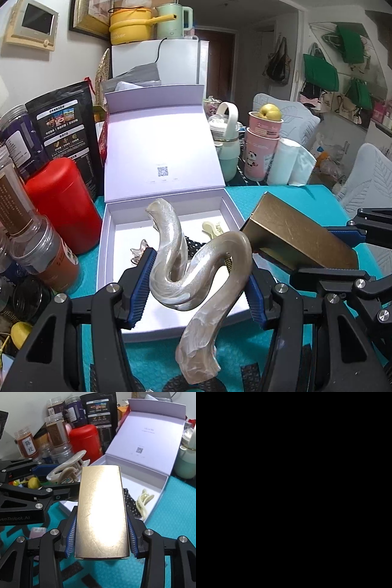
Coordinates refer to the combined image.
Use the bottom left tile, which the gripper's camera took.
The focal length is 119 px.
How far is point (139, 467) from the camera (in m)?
0.33
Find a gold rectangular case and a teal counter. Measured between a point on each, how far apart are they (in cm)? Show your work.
Gold rectangular case: at (102, 512), depth ≈ 10.0 cm
Teal counter: at (191, 519), depth ≈ 22.2 cm
Gap in the image plane ≈ 23.7 cm
Depth gap = 22.2 - 10.0 = 12.2 cm
Distance = √(gap in the image plane² + depth gap²) = √(23.7² + 12.2²) = 26.7 cm
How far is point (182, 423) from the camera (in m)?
0.29
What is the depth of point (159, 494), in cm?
30.5
